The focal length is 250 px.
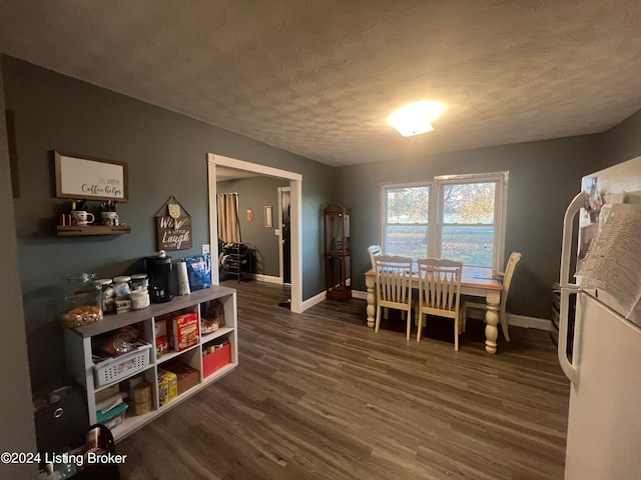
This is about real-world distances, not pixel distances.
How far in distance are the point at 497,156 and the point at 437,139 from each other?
0.97 metres

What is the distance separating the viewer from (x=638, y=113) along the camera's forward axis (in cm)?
214

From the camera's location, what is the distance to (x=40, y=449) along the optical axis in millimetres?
1279

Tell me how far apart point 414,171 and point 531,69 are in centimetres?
231

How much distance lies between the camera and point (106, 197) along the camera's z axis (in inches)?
68.9

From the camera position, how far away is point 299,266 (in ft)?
12.3

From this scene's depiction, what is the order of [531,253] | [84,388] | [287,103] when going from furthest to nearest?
[531,253] → [287,103] → [84,388]

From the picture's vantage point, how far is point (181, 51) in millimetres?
1350

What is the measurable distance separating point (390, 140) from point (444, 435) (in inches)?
112

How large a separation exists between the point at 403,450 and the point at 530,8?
2.38m

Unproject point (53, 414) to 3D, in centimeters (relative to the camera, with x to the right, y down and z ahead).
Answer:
(-143, 93, 132)

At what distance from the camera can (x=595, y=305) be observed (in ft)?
2.78

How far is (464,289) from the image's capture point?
2.70 meters

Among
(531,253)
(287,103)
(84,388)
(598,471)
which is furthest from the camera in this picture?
(531,253)

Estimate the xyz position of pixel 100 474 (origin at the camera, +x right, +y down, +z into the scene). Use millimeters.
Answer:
(-1087, 1161, 1223)

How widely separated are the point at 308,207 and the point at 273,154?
1.04 metres

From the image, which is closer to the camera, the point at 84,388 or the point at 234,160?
the point at 84,388

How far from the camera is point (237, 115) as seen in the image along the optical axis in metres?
2.21

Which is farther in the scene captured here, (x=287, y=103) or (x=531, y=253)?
(x=531, y=253)

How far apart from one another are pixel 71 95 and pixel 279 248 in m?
3.99

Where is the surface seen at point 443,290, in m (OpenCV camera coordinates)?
(1.34, 0.55, 2.70)

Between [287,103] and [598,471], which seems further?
[287,103]

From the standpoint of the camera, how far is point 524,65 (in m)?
1.49
